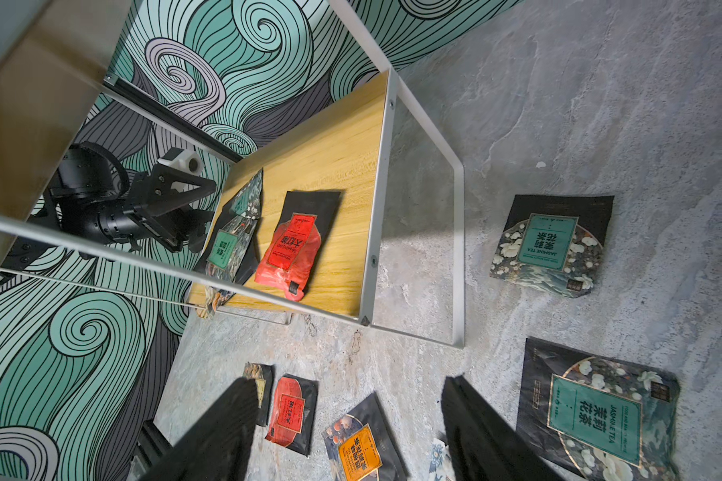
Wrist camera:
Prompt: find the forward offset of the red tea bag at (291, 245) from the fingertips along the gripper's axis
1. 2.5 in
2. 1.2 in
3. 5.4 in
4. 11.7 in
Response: 3

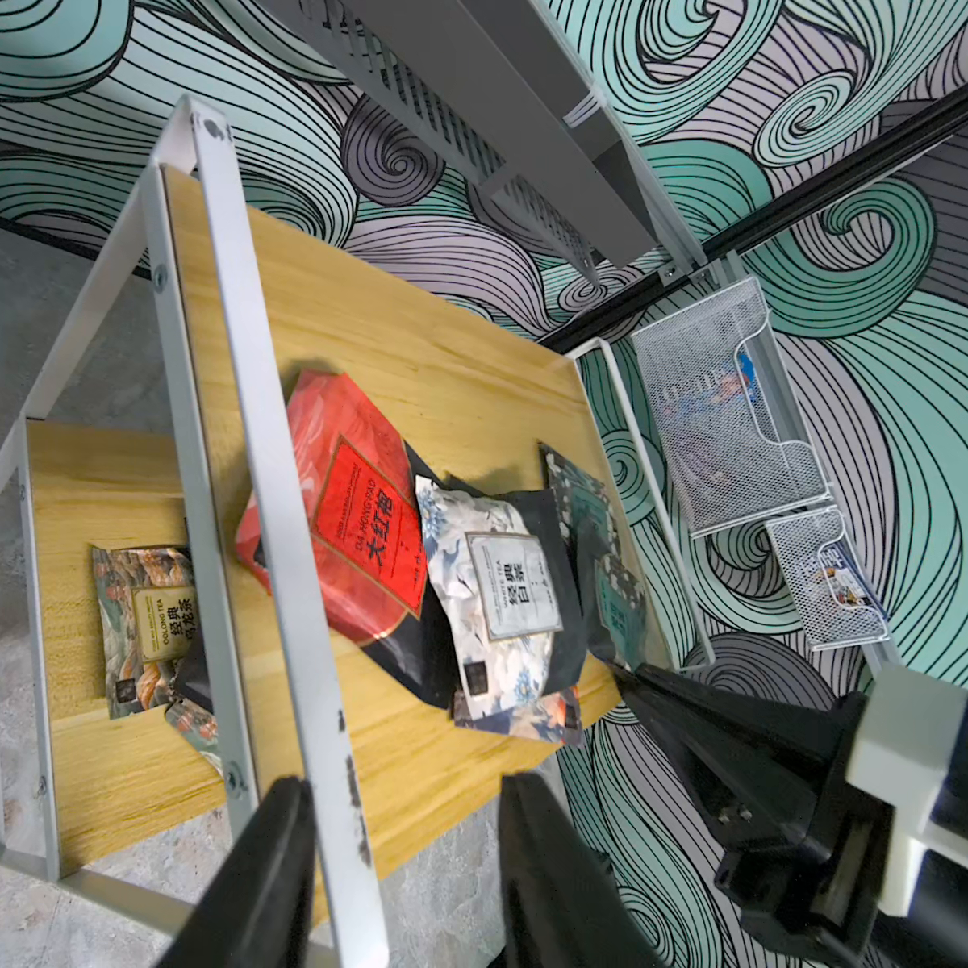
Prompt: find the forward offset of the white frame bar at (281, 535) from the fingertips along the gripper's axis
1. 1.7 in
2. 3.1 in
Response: 1

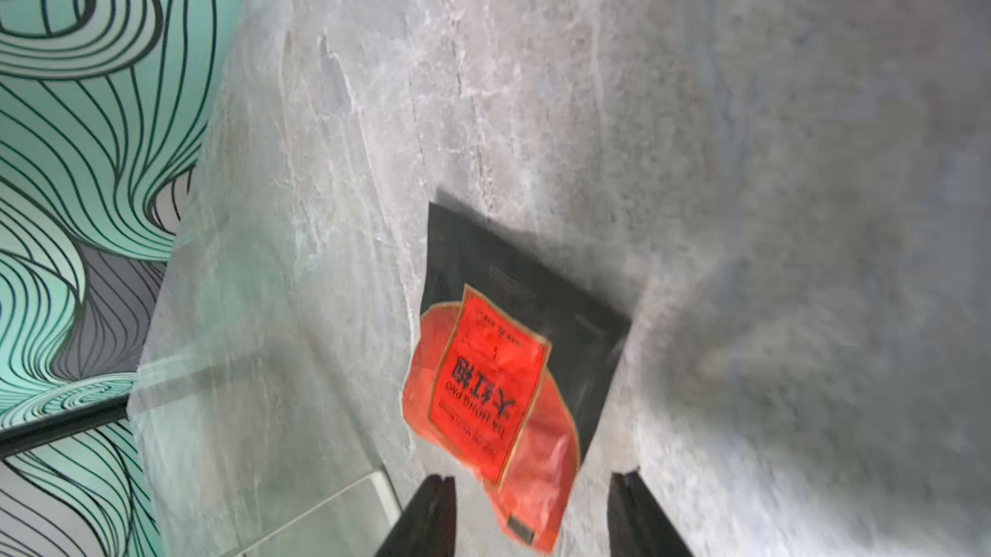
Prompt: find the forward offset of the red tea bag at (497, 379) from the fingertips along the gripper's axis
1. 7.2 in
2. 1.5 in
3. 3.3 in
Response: 2

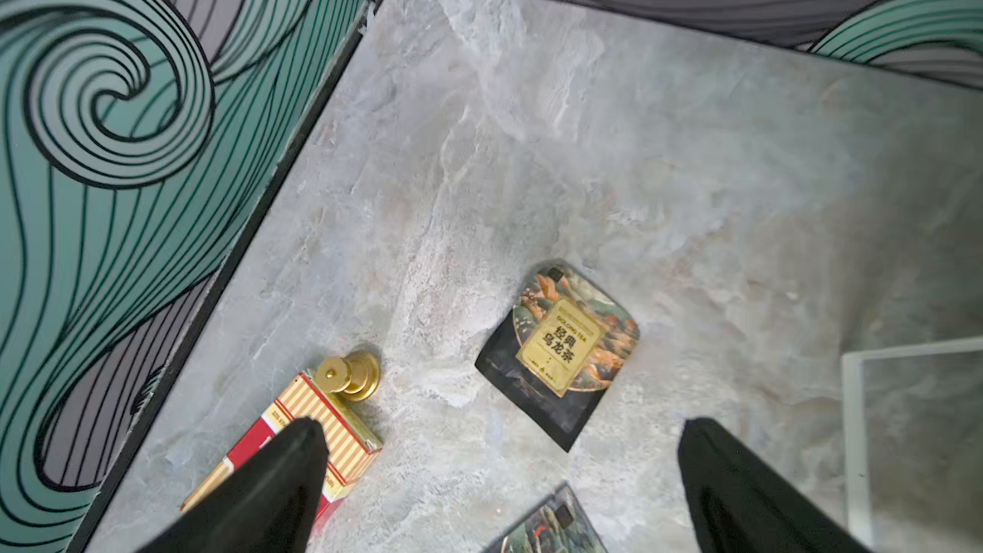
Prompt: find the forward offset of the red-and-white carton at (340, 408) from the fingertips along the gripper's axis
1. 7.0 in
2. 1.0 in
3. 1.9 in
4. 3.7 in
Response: 4

